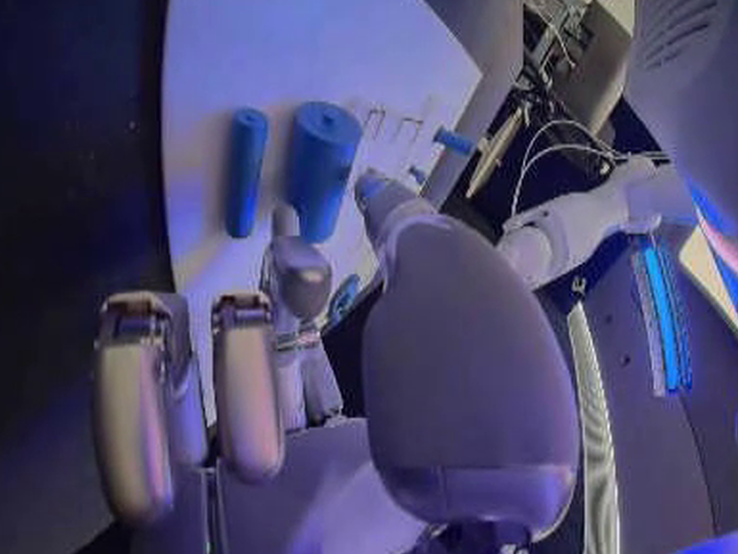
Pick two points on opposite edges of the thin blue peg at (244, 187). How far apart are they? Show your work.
Actual size ~ 5.0 cm
Opposite edges: (241, 237), (250, 110)
Apparent size = sqrt((250 - 241)**2 + (237 - 110)**2) = 127 px
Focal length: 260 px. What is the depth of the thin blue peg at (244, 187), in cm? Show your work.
Distance = focal length * actual size / apparent size = 260 * 5.0 / 127 = 10.2 cm
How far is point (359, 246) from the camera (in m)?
0.327
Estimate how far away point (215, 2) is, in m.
0.061
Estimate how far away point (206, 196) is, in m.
0.109
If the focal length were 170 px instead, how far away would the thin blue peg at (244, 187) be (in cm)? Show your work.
Distance = focal length * actual size / apparent size = 170 * 5.0 / 127 = 6.7 cm
